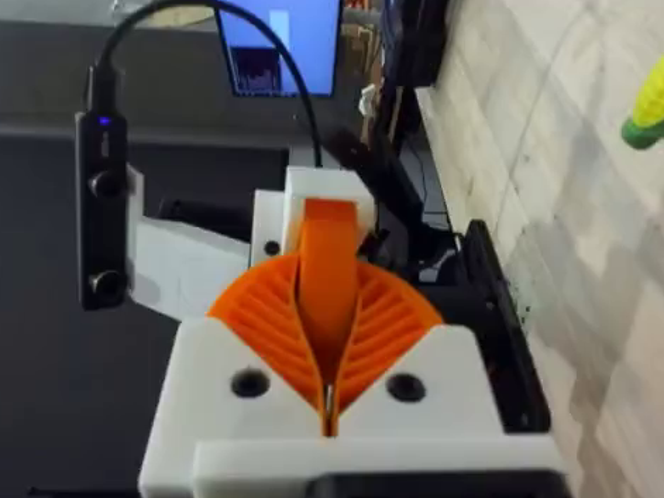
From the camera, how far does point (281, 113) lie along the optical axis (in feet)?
12.040

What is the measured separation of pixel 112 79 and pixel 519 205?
0.989 feet

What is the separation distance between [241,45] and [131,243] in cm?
159.1

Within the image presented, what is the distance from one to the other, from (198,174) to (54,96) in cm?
113.9

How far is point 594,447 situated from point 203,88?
3632 millimetres

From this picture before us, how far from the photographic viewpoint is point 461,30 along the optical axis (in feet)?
1.875

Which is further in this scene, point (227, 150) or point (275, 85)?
point (227, 150)

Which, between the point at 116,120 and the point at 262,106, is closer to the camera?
the point at 116,120

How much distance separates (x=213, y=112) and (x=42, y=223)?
1.354 metres

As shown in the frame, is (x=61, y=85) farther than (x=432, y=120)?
Yes

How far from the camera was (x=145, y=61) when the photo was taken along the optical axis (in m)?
3.457

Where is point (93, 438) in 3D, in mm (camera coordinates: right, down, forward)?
(-1010, 802, 2159)

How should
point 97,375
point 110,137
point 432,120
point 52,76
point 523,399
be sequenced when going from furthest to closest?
point 52,76
point 97,375
point 432,120
point 523,399
point 110,137

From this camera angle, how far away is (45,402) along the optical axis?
226.1 cm

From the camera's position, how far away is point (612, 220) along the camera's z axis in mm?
285

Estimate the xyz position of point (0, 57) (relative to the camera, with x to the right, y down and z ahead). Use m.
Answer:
(-2.252, -1.306, 3.400)

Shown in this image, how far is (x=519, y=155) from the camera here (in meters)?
0.409

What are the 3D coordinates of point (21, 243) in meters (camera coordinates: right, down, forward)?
(-1.804, -0.033, 2.931)

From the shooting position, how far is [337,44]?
1762 mm

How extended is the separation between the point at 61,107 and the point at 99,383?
2.171 meters

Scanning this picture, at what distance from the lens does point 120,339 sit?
252.3cm

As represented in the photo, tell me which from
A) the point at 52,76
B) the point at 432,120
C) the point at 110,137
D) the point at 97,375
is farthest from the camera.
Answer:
the point at 52,76

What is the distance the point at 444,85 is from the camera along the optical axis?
0.625 m
